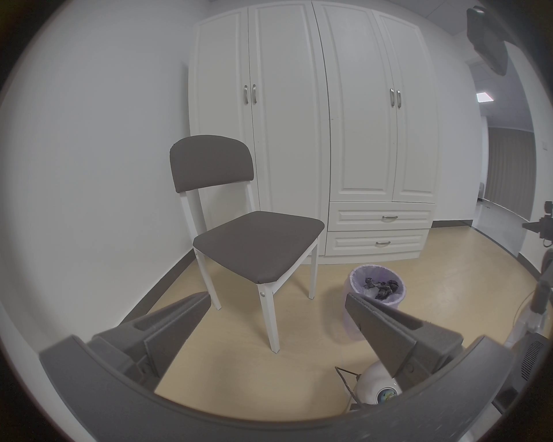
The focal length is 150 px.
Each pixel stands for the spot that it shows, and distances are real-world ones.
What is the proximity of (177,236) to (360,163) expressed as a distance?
1.26m

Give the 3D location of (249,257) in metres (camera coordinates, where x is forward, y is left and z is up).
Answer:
(0.370, 0.069, -0.091)

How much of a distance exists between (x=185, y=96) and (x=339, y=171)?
51.48 inches

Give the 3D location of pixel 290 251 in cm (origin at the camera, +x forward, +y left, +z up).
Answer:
(38.8, -3.7, -7.9)

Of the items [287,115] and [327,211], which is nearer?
[287,115]

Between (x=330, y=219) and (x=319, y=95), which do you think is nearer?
(x=319, y=95)

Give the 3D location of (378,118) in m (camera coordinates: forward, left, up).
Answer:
(0.599, -0.545, 0.549)

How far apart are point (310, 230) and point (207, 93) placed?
3.087ft

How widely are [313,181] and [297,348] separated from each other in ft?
2.61

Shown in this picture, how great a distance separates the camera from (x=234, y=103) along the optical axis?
662 mm

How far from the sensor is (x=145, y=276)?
64.9 centimetres

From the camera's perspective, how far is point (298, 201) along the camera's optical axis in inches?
32.75

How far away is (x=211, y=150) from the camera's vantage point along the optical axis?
521mm

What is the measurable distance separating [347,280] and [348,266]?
45.2 cm

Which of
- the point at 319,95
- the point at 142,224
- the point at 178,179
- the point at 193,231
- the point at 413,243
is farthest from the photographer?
the point at 413,243

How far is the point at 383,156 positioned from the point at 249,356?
1153 mm

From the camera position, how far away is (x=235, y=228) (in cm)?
55.6

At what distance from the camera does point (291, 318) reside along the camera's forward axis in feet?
2.05

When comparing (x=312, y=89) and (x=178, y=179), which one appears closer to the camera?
(x=178, y=179)

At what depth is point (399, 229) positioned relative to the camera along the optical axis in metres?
0.80

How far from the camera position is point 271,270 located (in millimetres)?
323

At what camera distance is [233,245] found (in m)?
0.43

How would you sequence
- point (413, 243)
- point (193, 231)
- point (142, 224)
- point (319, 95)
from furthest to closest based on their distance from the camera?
point (413, 243) → point (142, 224) → point (319, 95) → point (193, 231)
